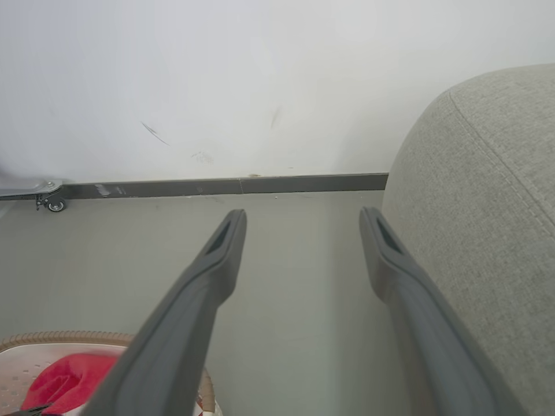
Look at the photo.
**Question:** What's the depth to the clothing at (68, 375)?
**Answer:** It's 34.4 cm away.

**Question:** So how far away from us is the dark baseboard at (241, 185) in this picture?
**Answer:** It's about 73.9 cm away.

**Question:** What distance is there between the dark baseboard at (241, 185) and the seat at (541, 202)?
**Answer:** Close to 63.5 cm.

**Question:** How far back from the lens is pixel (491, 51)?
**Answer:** About 47.9 cm from the camera.

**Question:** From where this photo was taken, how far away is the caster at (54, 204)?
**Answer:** It's roughly 77.9 cm from the lens.

